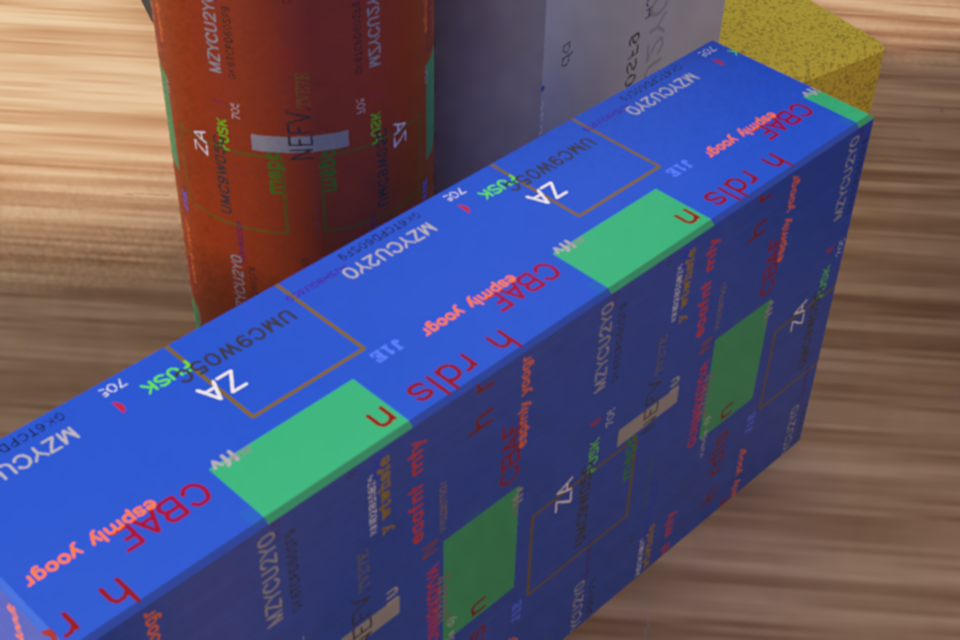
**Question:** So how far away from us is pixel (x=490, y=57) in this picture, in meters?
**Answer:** 0.295 metres.

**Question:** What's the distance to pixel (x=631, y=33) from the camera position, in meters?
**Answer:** 0.312 metres.

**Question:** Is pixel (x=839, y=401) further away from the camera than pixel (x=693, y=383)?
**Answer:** Yes.

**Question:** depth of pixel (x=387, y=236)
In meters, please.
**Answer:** 0.238 metres.

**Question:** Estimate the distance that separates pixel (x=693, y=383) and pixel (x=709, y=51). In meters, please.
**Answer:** 0.065 metres.

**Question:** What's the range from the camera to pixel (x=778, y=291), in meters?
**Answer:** 0.275 metres.

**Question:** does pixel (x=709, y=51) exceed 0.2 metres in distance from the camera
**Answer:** Yes.

